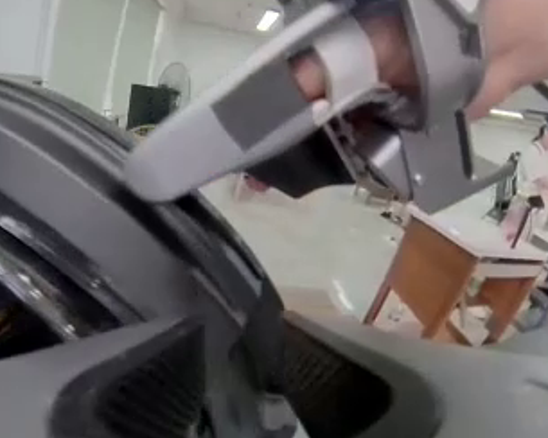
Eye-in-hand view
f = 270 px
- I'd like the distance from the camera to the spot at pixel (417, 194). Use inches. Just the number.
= 5.5
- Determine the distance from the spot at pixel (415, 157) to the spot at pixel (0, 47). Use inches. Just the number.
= 67.1
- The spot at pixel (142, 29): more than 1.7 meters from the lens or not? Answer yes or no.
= Yes.
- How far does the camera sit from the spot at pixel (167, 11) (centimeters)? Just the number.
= 386.0
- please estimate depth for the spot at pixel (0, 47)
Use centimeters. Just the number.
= 75.1
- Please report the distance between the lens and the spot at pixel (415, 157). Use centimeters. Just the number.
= 13.2
